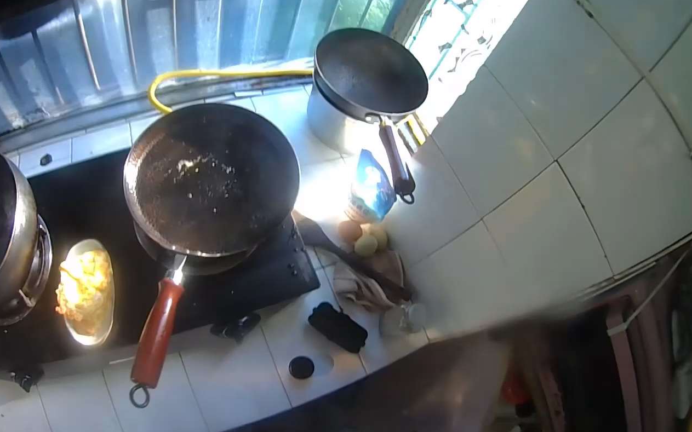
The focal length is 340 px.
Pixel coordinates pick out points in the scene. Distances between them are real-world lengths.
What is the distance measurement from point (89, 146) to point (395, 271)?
71.4cm

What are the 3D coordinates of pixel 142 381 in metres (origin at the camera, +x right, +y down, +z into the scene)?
(-0.213, 0.186, 0.287)

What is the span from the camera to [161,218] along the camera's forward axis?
1.563ft

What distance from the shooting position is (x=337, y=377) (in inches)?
22.21

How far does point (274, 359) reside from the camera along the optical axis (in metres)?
0.542

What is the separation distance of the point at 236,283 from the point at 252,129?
0.910 ft

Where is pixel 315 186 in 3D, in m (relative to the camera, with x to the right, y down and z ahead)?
(-0.066, -0.064, 0.727)

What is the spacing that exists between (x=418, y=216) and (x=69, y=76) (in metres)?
0.773

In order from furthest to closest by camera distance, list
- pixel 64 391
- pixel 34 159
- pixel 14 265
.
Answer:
pixel 34 159 > pixel 64 391 > pixel 14 265

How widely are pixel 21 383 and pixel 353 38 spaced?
3.098 ft

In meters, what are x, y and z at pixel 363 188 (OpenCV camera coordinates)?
(0.033, -0.049, 0.621)

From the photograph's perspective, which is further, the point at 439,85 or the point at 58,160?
the point at 439,85

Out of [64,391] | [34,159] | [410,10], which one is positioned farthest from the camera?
[410,10]

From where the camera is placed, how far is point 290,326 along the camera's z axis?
57.0 centimetres

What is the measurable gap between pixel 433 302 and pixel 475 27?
59.5 centimetres

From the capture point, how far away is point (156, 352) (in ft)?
1.024

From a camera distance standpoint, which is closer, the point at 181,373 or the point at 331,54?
the point at 181,373

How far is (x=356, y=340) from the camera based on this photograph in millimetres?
580

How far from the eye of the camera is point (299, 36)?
77.8 cm

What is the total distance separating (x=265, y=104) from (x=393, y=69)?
0.314m

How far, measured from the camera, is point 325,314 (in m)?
0.577

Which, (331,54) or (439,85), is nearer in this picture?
(331,54)

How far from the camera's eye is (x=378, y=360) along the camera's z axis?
596mm
